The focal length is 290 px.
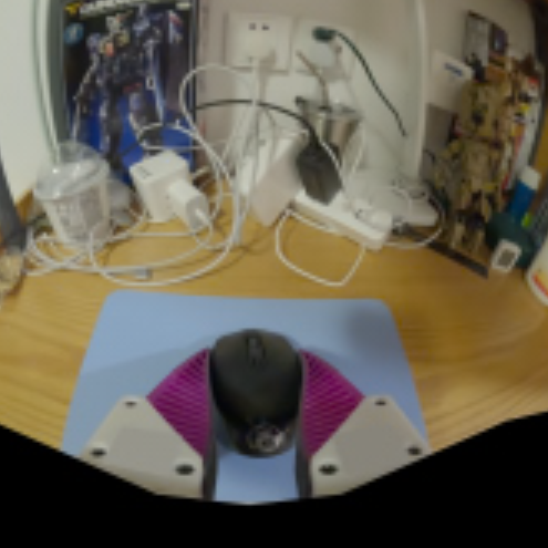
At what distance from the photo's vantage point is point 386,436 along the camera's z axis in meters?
0.082

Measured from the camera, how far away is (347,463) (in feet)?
0.235

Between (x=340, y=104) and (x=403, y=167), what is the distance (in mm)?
141

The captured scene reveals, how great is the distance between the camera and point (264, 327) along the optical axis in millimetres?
240

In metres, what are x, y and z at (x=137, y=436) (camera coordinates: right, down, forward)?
(-0.043, 0.056, 0.078)

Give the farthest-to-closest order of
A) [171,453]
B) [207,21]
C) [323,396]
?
1. [207,21]
2. [323,396]
3. [171,453]

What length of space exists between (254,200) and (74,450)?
28.5 centimetres

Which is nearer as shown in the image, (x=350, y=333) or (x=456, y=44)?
(x=350, y=333)

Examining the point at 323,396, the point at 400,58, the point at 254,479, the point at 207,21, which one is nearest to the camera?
the point at 323,396

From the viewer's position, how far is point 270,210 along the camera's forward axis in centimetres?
32.6

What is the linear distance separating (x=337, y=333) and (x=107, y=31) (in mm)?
415

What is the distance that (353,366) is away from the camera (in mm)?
220

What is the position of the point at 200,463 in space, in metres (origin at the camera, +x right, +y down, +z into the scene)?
(-0.020, 0.058, 0.071)

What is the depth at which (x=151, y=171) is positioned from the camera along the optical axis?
297 millimetres

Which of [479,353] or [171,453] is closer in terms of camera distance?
[171,453]

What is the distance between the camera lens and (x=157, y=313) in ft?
0.776

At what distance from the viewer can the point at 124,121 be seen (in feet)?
0.972

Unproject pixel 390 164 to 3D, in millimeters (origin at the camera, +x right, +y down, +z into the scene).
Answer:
(204, -182, 447)

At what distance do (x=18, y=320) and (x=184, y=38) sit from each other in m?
0.356

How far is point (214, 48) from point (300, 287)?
0.336m

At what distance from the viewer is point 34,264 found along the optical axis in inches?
9.79

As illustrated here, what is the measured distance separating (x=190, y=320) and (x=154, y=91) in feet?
0.884

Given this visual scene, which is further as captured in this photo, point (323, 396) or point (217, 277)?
point (217, 277)
